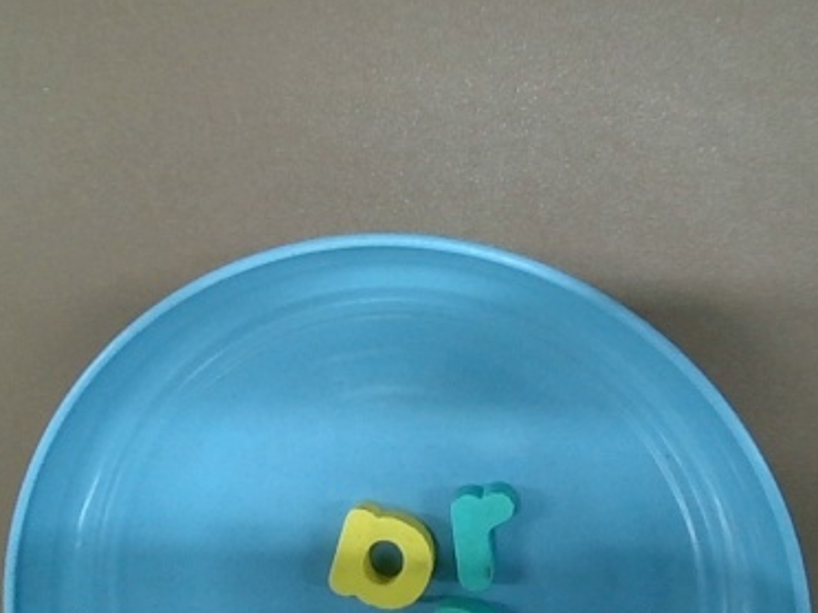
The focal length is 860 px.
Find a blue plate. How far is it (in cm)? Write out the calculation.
Location: (161, 438)
Edges: (9, 533), (794, 533)
Apparent size = 794 - 9 = 785 px
Real size ≈ 19.0 cm
Distance = focal length · real size / apparent size = 860 · 19.0 / 785 = 20.8 cm
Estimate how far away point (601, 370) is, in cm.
20.7
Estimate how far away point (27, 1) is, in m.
0.23
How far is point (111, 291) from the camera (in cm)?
23.3
